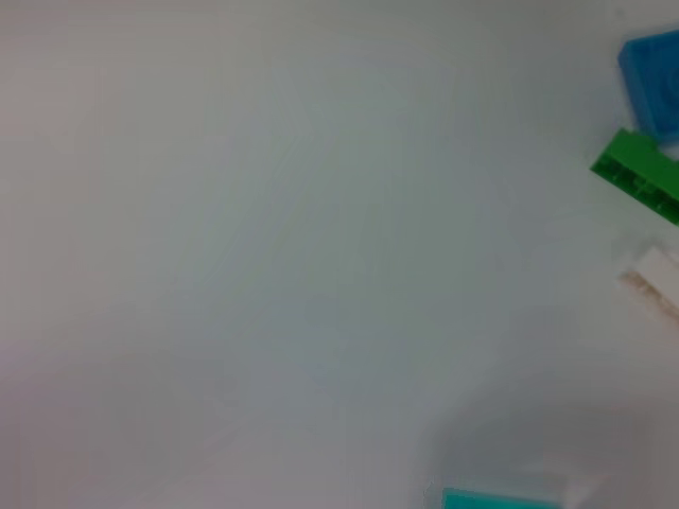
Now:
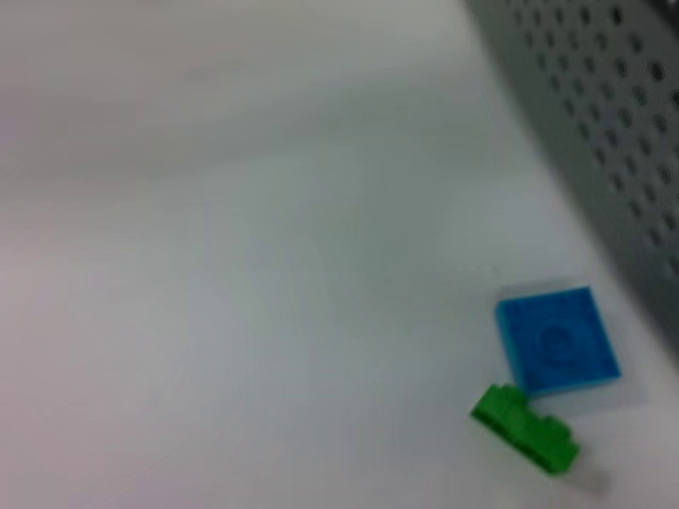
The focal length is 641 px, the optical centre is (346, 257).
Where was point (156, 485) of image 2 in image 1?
[275, 248]
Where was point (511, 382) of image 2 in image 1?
[638, 127]
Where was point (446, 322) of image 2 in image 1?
[563, 75]
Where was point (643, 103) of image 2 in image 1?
out of view
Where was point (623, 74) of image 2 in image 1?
out of view
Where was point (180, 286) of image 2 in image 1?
[275, 56]
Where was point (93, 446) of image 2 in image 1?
[210, 215]
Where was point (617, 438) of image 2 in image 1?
out of view
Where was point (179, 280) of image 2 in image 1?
[273, 50]
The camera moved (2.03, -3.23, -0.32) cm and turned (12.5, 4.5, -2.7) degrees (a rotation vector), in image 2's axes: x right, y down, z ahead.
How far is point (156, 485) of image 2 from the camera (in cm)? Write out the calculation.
Same point in image 1: (275, 248)
Lens distortion: small
Without the rotation = (275, 248) rotated by (-12.5, -4.5, 2.7) degrees = (218, 386)
Shift in y = 386 - 485 = -99 px
Pixels from centre = 386 - 257 = 129 px
Depth = (focal length * move down - pixels from centre * move ahead) / shift = (641 * (-3.23) - 129 * (-0.32)) / (-99) = (-2070.43 - (-41.28)) / (-99) = -2029.15 / (-99) = 20.5 cm
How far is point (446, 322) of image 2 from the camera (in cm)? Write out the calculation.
Same point in image 1: (563, 75)
Lens distortion: small
Without the rotation = (563, 75) rotated by (-12.5, -4.5, 2.7) degrees = (506, 230)
Shift in y = 230 - 322 = -92 px
Pixels from centre = 230 - 257 = -27 px
Depth = (focal length * move down - pixels from centre * move ahead) / shift = (641 * (-3.23) - (-27) * (-0.32)) / (-92) = (-2070.43 - 8.64) / (-92) = -2079.07 / (-92) = 22.6 cm
